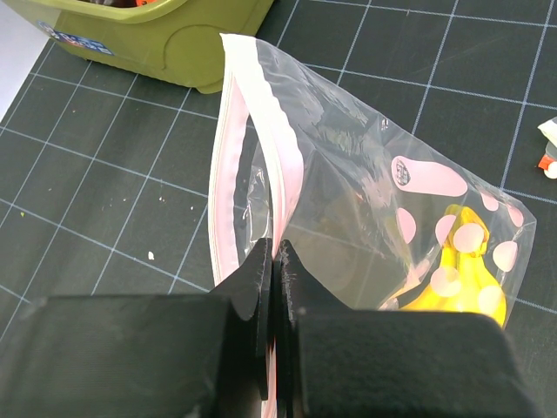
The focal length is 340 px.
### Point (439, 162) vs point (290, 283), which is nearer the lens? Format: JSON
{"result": "point (290, 283)"}

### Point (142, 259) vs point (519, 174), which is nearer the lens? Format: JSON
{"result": "point (519, 174)"}

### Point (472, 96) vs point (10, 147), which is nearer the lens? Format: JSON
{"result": "point (472, 96)"}

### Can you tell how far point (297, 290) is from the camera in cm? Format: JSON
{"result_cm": 9.0}

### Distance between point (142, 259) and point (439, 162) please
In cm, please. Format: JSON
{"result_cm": 37.8}

